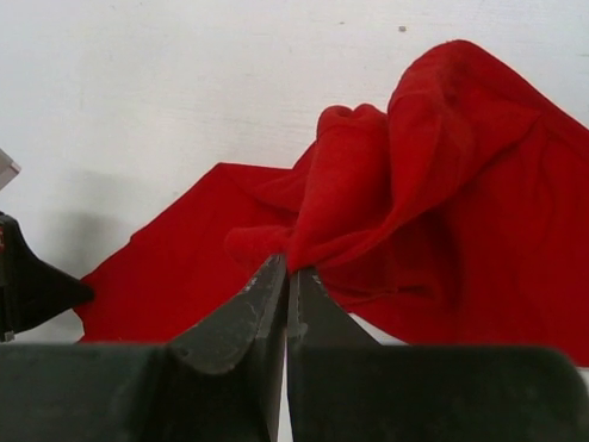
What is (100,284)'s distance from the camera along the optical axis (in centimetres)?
46.7

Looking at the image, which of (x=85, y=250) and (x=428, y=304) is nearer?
(x=428, y=304)

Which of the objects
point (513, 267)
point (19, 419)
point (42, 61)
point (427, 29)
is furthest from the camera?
point (42, 61)

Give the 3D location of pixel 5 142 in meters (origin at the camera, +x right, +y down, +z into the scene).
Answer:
(-0.334, -0.091, 0.545)

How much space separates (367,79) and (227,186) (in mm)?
158

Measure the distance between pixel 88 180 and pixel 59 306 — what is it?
135 mm

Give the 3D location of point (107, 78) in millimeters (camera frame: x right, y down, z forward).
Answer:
(-200, -154, 505)

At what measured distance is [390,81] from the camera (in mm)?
395

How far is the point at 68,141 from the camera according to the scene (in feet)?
1.679

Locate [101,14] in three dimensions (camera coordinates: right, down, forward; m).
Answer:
(-0.214, -0.229, 0.521)

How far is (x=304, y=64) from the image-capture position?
42.5cm

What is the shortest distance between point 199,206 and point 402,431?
0.423 metres

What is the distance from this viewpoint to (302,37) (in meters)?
0.430

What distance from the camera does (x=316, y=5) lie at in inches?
16.89

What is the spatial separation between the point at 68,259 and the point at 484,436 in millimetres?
521

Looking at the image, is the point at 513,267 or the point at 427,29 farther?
the point at 427,29

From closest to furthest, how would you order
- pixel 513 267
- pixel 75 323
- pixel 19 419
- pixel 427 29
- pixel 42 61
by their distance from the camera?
1. pixel 19 419
2. pixel 513 267
3. pixel 427 29
4. pixel 75 323
5. pixel 42 61

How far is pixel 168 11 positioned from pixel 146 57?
0.054 meters

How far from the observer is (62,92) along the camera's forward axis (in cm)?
52.5

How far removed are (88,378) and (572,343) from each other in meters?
0.351

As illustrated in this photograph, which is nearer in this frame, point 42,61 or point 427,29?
point 427,29

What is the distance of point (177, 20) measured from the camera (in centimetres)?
48.3

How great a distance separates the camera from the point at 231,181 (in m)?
0.432
